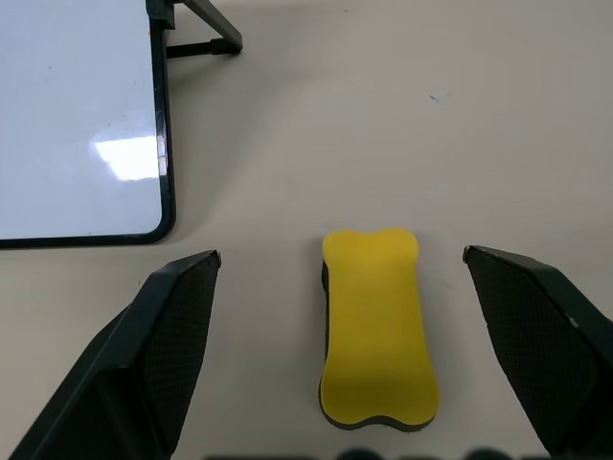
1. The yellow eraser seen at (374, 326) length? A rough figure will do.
68 millimeters
